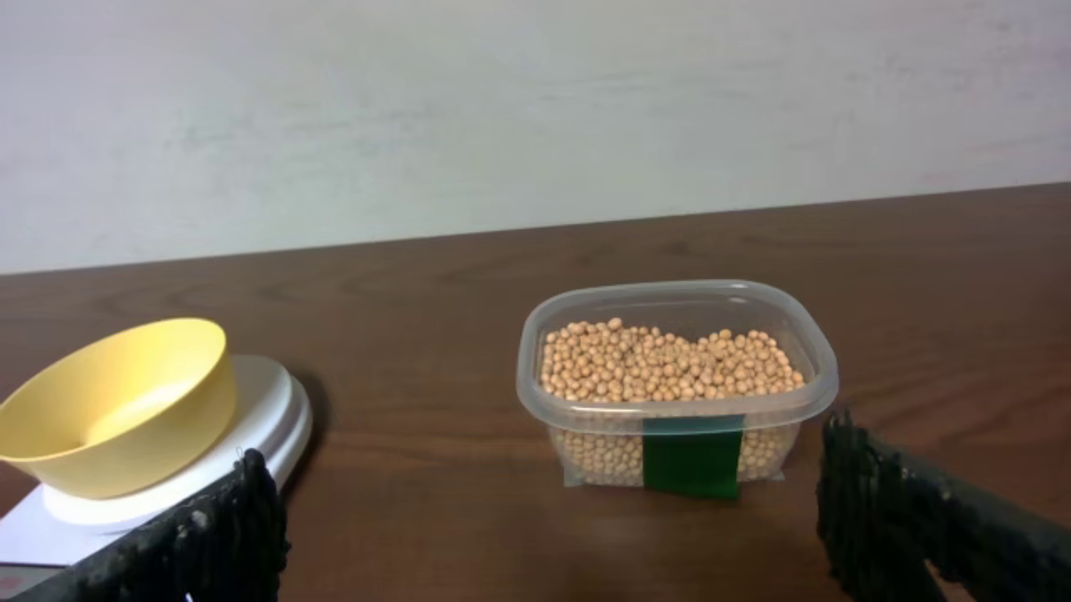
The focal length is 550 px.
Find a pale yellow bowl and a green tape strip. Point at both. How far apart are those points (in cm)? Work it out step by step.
Pale yellow bowl: at (79, 415), depth ≈ 32.4 cm
Green tape strip: at (690, 460), depth ≈ 27.2 cm
Difference across the image ≈ 35.2 cm
Depth difference = 32.4 - 27.2 = 5.2 cm
Total distance = sqrt(difference across the image^2 + depth difference^2) = sqrt(35.2^2 + 5.2^2) = 35.6 cm
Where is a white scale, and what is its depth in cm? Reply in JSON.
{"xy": [57, 527], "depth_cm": 29.4}
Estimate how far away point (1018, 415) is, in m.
0.308
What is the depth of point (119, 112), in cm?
58.5
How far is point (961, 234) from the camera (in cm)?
49.1
